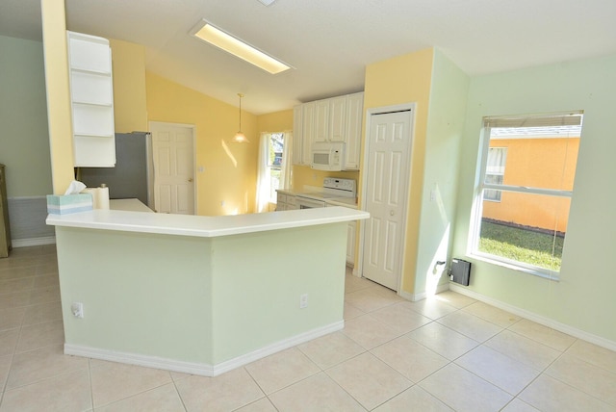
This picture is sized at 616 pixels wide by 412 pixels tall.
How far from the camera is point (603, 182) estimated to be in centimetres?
261

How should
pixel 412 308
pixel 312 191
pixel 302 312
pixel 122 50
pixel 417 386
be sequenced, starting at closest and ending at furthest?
pixel 417 386 → pixel 302 312 → pixel 412 308 → pixel 122 50 → pixel 312 191

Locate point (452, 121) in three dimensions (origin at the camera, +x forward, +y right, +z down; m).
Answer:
(3.34, 1.50, -0.87)

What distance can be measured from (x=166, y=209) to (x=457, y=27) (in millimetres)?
5536

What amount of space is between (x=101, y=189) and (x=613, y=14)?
3656mm

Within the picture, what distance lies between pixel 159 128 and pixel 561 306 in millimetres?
6242

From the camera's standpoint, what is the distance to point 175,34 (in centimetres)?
379

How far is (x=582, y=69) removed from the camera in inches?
105

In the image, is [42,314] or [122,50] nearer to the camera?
[42,314]

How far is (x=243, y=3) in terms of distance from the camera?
2820 mm

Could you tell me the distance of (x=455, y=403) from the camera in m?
1.94

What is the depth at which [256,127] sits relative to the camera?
6977 millimetres

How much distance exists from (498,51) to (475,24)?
1.61 ft

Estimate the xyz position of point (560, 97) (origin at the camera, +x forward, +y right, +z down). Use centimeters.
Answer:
(281, 220, -94)

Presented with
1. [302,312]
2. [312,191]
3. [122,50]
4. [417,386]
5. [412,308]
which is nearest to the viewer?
[417,386]

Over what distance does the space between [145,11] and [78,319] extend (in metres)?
2.92

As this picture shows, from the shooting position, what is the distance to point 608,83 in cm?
256

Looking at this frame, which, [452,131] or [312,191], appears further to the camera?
[312,191]

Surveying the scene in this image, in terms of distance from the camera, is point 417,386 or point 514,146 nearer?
point 417,386

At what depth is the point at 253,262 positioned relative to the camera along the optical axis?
7.12 feet

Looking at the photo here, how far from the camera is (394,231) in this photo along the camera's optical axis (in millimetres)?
3496

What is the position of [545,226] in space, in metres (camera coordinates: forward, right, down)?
(3.04, 2.23, 0.19)

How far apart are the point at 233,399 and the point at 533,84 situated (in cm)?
353
